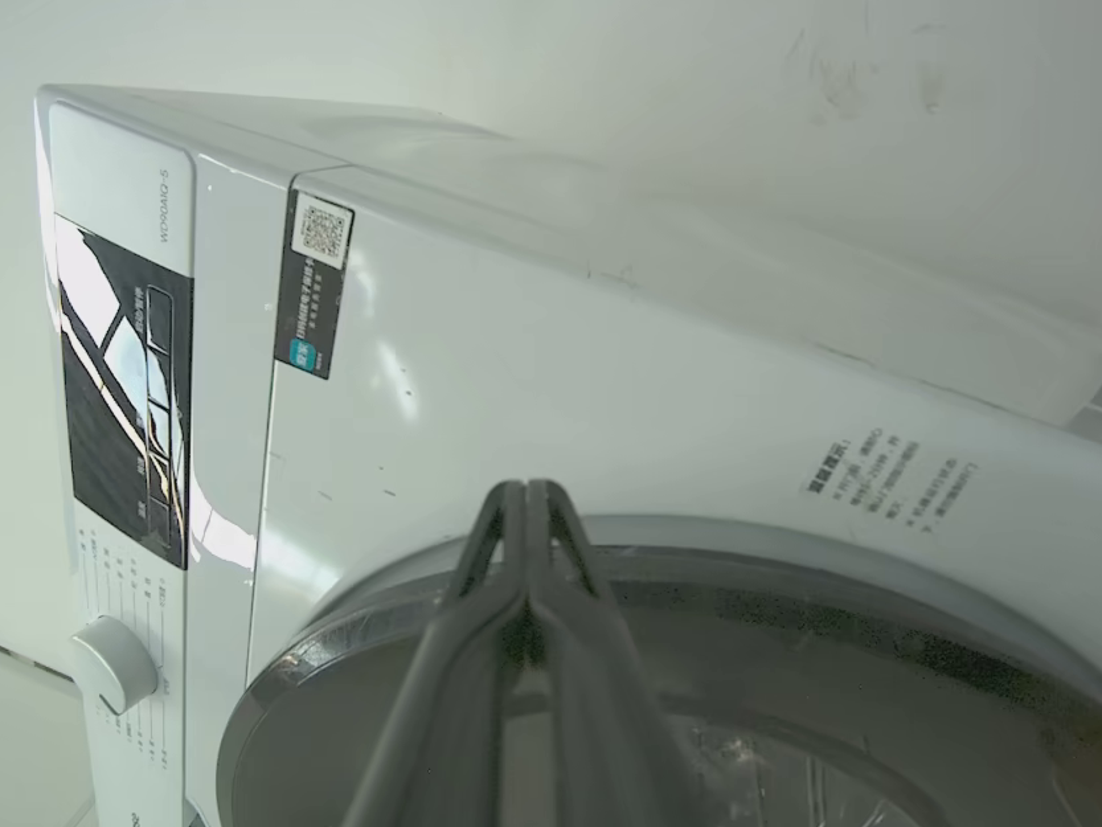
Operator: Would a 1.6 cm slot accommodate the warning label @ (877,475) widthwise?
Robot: nope
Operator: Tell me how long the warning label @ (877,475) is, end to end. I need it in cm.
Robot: 4.7
